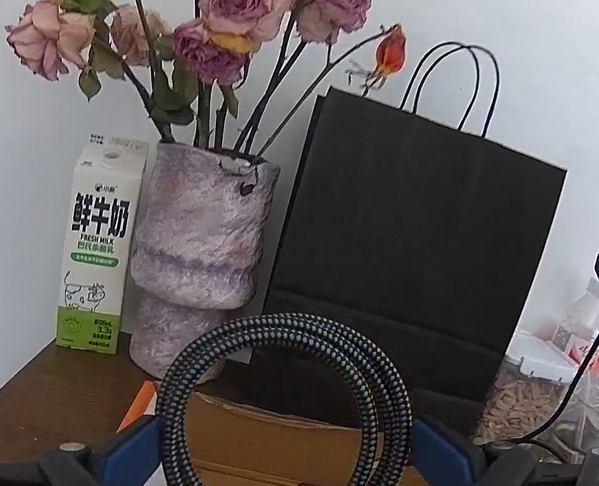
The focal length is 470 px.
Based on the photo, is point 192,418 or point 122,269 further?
point 122,269

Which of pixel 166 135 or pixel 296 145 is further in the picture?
pixel 296 145

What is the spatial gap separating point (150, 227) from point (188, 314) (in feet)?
0.300

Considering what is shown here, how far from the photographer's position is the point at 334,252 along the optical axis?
0.432 meters

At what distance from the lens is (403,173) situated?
426mm

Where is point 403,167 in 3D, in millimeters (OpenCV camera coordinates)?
(95, -71, 426)

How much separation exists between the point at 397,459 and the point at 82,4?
37.5 cm

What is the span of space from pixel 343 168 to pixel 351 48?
0.545 ft

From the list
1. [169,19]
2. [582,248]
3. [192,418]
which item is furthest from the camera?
[582,248]

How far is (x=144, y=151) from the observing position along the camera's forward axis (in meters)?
0.453

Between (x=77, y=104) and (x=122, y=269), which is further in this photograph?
(x=77, y=104)

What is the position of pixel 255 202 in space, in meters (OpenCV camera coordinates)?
(-0.040, -0.037, 0.431)

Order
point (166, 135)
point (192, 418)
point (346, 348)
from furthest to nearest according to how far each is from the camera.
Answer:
point (166, 135), point (192, 418), point (346, 348)

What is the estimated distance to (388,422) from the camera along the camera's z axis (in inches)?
5.15

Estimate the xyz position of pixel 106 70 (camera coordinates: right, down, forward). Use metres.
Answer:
(-0.158, -0.149, 0.354)

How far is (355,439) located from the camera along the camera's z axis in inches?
13.13

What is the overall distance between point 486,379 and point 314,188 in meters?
0.259

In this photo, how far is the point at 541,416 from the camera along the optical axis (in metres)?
0.463

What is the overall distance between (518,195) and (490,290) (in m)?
0.097

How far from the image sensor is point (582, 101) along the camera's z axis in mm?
500

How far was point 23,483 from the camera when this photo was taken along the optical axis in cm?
7.5

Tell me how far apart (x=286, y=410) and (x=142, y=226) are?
0.231 m

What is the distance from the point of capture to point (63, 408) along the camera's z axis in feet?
1.178
